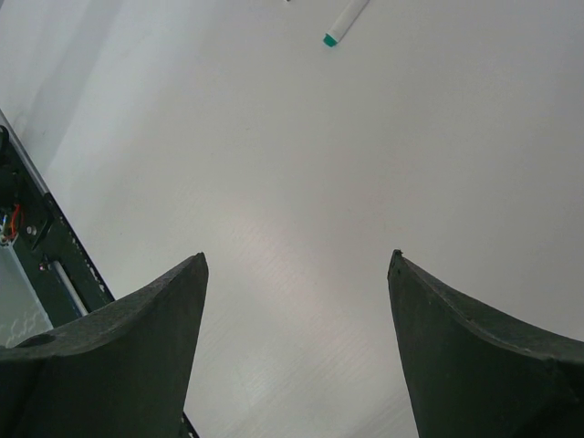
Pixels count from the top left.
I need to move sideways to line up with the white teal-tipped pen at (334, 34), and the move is 3 centimetres right.
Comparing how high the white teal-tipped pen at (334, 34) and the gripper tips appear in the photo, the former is higher.
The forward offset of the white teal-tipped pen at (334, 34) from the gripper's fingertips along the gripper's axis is 26 centimetres.
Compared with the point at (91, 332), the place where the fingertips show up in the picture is higher.
